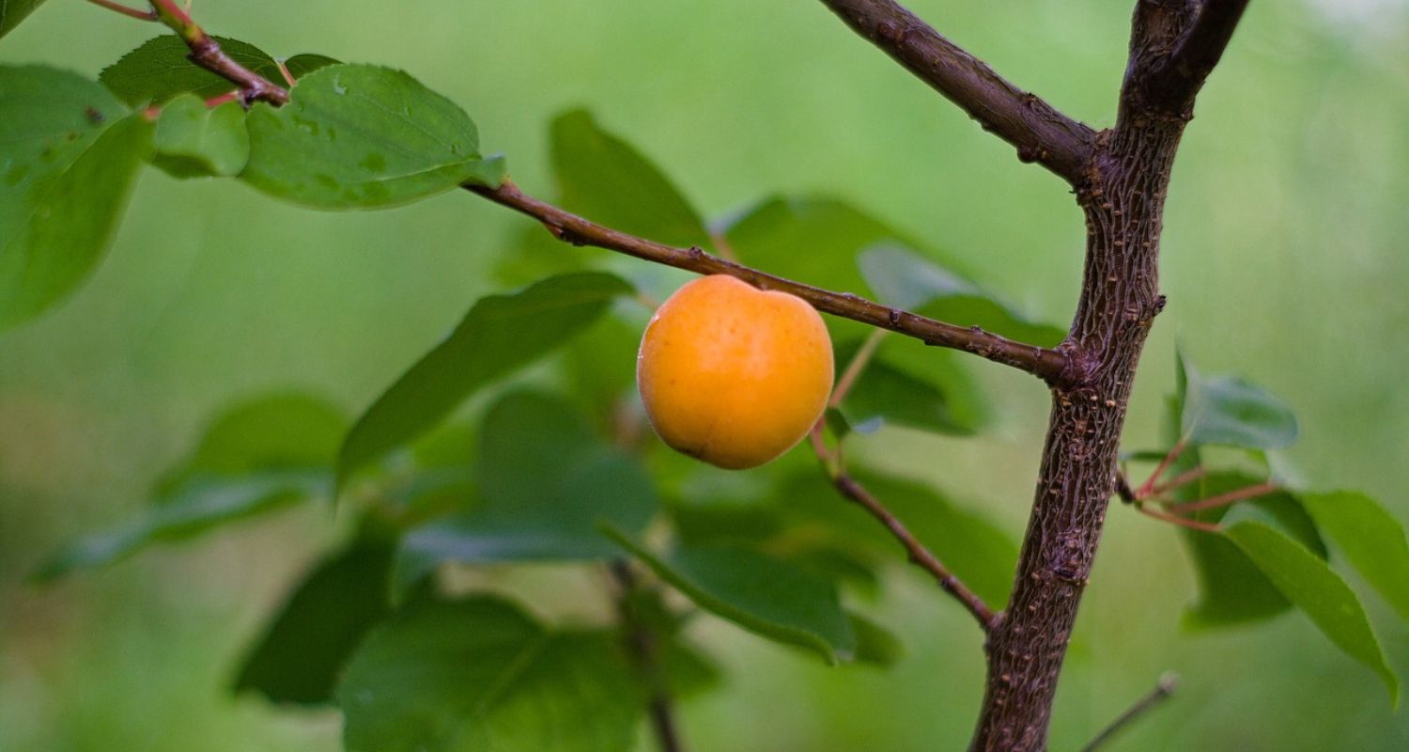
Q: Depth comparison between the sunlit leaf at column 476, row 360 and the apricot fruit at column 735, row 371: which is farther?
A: sunlit leaf
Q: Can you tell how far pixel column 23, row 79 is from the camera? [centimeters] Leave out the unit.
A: 33
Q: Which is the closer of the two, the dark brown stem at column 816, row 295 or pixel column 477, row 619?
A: dark brown stem at column 816, row 295
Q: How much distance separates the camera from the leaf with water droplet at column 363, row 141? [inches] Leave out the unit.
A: 13
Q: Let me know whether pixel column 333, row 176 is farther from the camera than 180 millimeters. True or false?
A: True.
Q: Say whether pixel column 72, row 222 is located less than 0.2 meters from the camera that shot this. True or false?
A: False.
